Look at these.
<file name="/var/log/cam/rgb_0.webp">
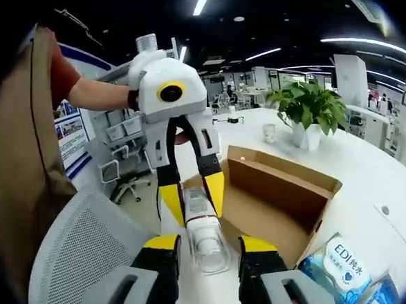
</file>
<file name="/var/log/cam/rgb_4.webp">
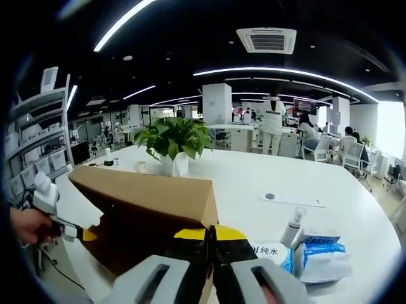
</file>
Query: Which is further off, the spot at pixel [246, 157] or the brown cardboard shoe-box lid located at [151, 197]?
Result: spot at pixel [246, 157]
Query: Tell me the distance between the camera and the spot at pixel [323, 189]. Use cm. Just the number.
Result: 46.1
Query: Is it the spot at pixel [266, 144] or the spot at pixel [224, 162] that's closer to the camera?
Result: spot at pixel [224, 162]
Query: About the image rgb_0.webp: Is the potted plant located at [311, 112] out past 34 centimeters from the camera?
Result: yes
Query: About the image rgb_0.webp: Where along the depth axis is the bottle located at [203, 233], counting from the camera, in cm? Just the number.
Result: 9.4
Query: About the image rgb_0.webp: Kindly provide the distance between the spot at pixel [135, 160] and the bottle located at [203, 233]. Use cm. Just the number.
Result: 206.8
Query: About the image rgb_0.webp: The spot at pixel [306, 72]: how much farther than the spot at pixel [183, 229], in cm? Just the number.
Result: 377.7
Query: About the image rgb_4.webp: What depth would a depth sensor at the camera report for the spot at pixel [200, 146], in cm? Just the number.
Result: 67.2
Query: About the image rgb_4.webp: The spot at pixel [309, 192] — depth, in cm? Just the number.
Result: 45.9
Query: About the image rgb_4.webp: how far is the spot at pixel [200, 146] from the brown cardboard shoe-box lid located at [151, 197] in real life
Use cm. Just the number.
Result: 57.6
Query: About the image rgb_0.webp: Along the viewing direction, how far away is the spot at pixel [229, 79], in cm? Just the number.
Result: 562.2
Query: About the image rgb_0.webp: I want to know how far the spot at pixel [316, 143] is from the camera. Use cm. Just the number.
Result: 51.3
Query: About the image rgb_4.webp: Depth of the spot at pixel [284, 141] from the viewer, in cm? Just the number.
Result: 267.1
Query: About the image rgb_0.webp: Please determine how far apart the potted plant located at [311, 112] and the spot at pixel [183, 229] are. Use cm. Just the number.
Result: 59.6
